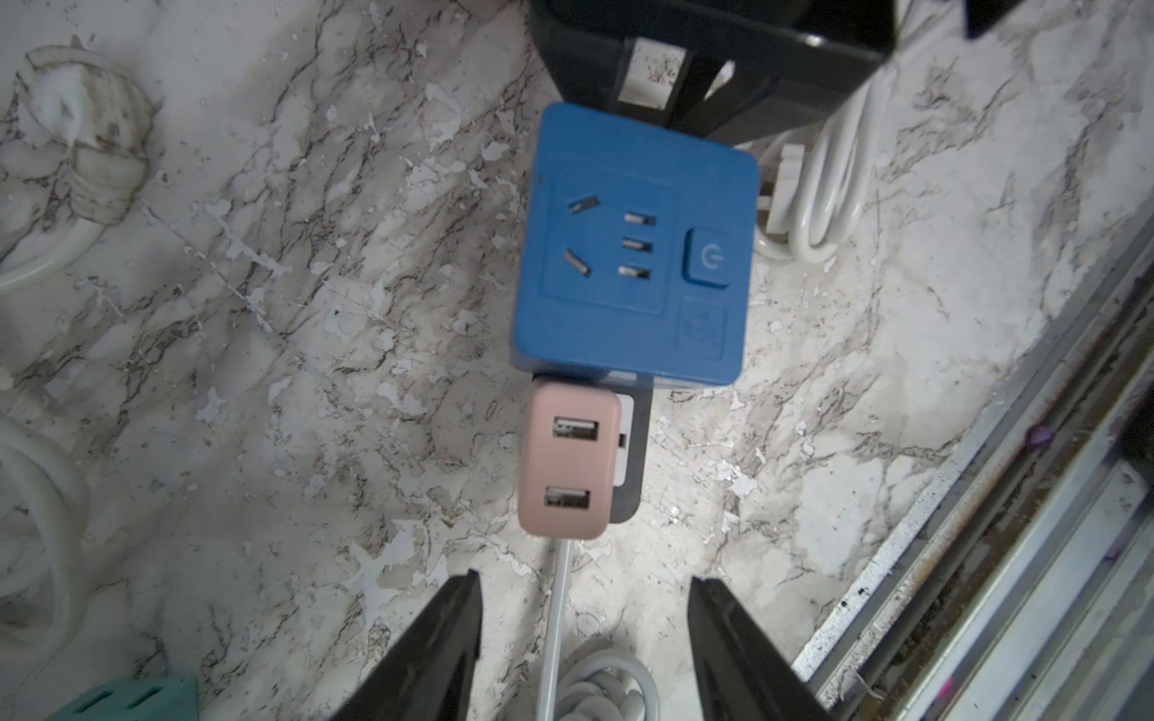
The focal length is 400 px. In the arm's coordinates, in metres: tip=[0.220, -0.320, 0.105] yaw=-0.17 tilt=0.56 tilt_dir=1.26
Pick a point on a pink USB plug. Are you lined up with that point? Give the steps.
Pink USB plug: pixel (568, 462)
Spot straight below the gripper: (564, 500)
Offset right in the image ≈ -0.003 m
Offset up in the image ≈ 0.028 m
Image right, in the arm's axes = (cos(yaw), sin(yaw)) = (cos(-0.17), sin(-0.17)) = (0.986, -0.169)
Image up, in the arm's axes = (-sin(yaw), cos(yaw)) = (0.169, 0.986)
Move = offset right × image right + offset up × image up = -0.003 × (0.986, -0.169) + 0.028 × (0.169, 0.986) = (0.002, 0.028) m
Target = tip + move = (0.220, -0.320) + (0.002, 0.028) = (0.222, -0.292) m
Length of the move = √(0.002² + 0.028²) = 0.028 m
Lined up (within 0.02 m)? 0.028 ≥ 0.02, so no
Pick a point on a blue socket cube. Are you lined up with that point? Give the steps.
Blue socket cube: pixel (630, 250)
Spot straight below the gripper: (564, 500)
Offset right in the image ≈ 0.010 m
Offset up in the image ≈ 0.076 m
Image right, in the arm's axes = (cos(yaw), sin(yaw)) = (cos(-0.17), sin(-0.17)) = (0.986, -0.169)
Image up, in the arm's axes = (-sin(yaw), cos(yaw)) = (0.169, 0.986)
Move = offset right × image right + offset up × image up = 0.010 × (0.986, -0.169) + 0.076 × (0.169, 0.986) = (0.023, 0.073) m
Target = tip + move = (0.220, -0.320) + (0.023, 0.073) = (0.243, -0.247) m
Length of the move = √(0.023² + 0.073²) = 0.077 m
Lined up (within 0.02 m)? 0.077 ≥ 0.02, so no
